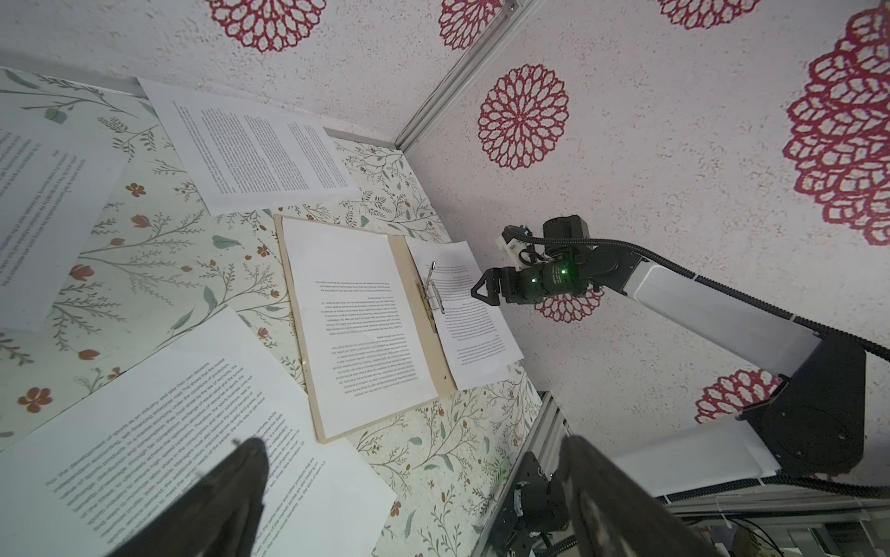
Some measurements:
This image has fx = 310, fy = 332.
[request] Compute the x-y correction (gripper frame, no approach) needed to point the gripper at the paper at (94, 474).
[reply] left by 24.6 cm and down by 14.5 cm
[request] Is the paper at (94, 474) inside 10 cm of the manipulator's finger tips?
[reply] no
